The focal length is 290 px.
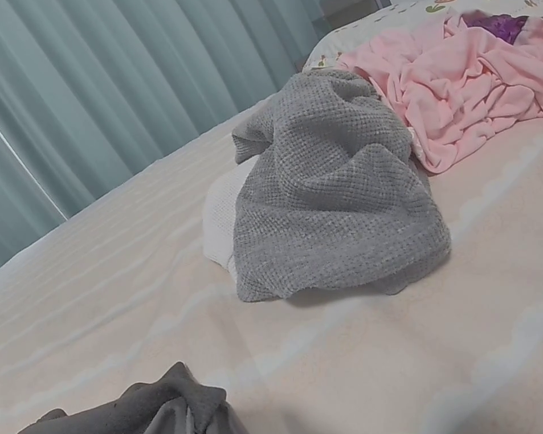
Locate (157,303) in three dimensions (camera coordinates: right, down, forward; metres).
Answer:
(-0.094, 0.073, 0.227)

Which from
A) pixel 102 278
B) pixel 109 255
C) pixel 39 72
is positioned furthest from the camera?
pixel 39 72

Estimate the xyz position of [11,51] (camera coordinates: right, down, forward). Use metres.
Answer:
(-1.036, -0.763, 0.858)

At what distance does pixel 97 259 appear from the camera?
15.19 inches

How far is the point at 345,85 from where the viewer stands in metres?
0.19

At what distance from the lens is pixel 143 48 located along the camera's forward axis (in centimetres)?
108.3

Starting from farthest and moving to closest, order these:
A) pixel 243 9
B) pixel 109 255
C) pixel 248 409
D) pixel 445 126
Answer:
pixel 243 9 > pixel 109 255 > pixel 445 126 > pixel 248 409

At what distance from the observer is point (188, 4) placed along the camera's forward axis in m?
1.09

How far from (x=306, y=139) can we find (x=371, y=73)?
0.12 m

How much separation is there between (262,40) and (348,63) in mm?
1221

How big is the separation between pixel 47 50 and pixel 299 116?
1354 mm

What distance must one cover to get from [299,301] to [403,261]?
0.209ft

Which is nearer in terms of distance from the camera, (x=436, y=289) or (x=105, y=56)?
(x=436, y=289)

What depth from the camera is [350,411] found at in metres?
0.11

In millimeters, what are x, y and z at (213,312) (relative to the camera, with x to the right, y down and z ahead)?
(-38, 65, 193)

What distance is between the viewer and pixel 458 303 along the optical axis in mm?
136

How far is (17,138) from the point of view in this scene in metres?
0.98

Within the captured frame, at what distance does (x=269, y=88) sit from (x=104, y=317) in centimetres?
131.2

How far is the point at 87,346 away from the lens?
0.21m

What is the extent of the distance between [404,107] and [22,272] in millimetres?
851

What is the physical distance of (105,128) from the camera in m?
1.13

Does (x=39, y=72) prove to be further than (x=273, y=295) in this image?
Yes

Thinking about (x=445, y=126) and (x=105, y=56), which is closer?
(x=445, y=126)
